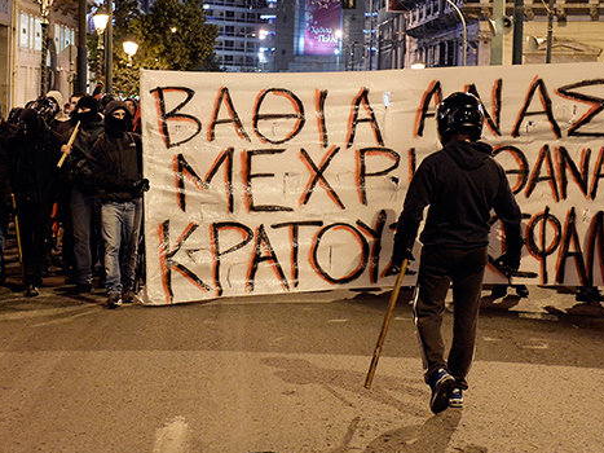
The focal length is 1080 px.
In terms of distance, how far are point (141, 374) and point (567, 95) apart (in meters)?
4.59

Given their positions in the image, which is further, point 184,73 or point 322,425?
point 184,73

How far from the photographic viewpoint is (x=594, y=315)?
33.8 feet

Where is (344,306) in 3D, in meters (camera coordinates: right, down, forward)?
(0.41, 0.77, 10.40)

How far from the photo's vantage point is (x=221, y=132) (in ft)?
31.7

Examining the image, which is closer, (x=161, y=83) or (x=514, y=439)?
(x=514, y=439)

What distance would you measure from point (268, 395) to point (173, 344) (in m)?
1.73

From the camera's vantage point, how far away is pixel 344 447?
18.0ft

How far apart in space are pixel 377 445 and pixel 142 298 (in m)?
4.64

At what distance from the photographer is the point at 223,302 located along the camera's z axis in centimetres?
1032

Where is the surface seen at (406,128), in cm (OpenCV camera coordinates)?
(92, -86, 951)

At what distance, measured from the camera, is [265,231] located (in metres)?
9.51

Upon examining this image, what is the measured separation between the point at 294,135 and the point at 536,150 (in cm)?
213

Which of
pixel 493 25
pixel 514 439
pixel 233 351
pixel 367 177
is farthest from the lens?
pixel 493 25

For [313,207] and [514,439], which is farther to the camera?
[313,207]

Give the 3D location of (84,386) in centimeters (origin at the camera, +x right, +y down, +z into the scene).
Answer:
(-137, 101, 677)

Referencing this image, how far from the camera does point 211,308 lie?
32.4 ft

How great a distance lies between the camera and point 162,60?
2214 inches

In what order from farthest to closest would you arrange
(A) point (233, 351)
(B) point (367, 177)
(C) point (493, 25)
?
1. (C) point (493, 25)
2. (B) point (367, 177)
3. (A) point (233, 351)

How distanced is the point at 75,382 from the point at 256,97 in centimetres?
364

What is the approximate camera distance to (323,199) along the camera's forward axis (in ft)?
31.0

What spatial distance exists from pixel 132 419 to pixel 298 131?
13.7 ft

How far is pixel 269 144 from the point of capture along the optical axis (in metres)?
9.60
